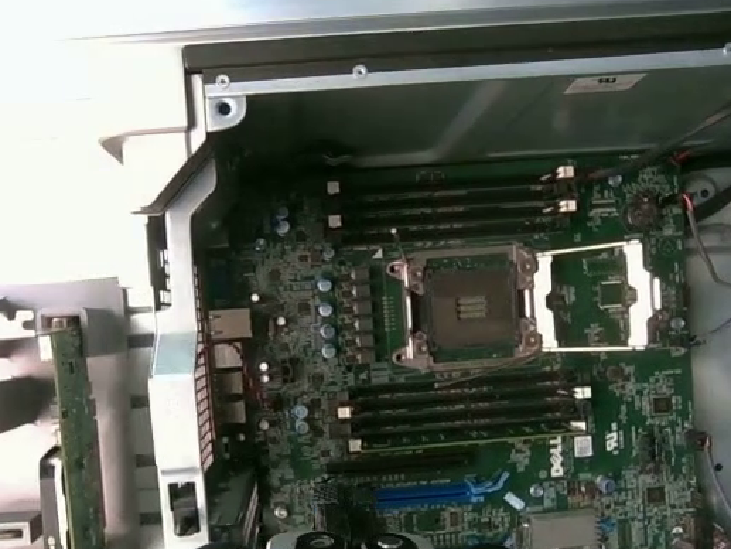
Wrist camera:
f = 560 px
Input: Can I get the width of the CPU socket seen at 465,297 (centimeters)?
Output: I'd say 8.1cm.
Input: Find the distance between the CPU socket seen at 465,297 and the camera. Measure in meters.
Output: Depth: 0.352m.
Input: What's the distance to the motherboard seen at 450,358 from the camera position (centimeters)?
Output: The camera is 35.3cm from the motherboard seen at 450,358.
